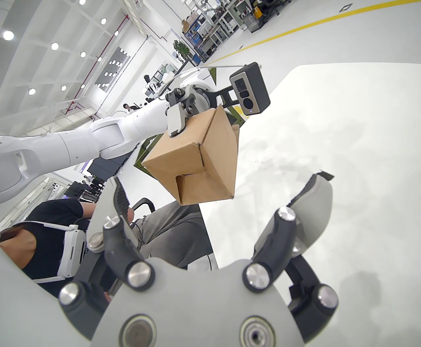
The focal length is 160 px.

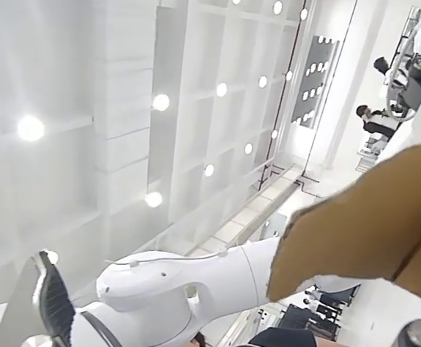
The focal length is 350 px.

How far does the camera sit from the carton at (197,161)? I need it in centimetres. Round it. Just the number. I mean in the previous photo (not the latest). 16
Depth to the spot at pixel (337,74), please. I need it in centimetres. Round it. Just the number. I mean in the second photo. 577
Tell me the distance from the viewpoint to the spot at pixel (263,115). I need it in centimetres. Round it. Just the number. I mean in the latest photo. 614
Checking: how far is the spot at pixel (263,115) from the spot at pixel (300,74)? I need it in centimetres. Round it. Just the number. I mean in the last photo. 96
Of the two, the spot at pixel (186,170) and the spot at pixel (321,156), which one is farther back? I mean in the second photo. spot at pixel (321,156)
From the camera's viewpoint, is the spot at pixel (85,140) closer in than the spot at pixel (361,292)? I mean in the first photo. No.
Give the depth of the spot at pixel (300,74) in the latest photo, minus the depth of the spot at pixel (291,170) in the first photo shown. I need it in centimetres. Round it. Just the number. 583
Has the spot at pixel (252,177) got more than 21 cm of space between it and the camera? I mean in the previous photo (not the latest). Yes.
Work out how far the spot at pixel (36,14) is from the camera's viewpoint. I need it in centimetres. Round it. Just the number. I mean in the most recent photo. 358
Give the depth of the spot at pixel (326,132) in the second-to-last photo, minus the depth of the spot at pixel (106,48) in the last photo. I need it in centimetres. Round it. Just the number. -368
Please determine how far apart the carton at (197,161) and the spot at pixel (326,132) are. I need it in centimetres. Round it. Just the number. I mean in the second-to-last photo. 34
